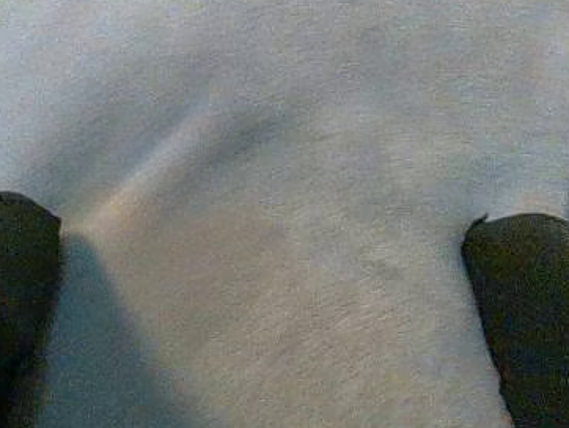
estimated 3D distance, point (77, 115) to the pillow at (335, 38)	0.051 meters.
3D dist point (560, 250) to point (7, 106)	0.087 meters.
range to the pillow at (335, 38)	0.122 meters.
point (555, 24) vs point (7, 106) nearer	Point (7, 106).
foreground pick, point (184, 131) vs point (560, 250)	Point (560, 250).
